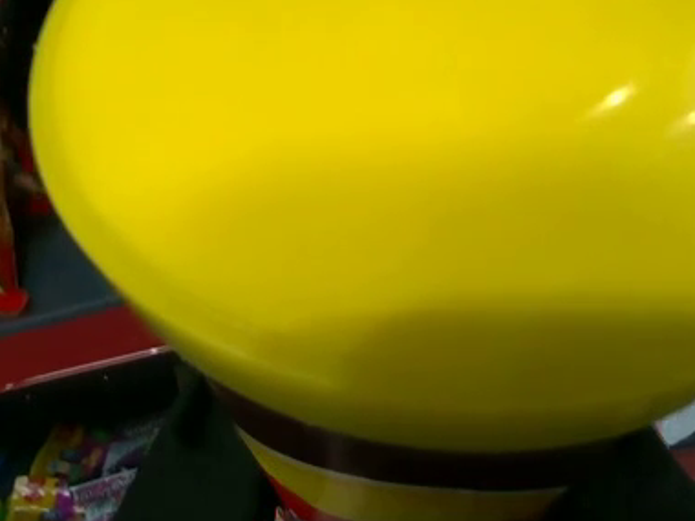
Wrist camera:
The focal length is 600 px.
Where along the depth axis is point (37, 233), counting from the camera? 529 mm
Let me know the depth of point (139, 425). 835 mm
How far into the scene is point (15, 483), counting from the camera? 770 mm
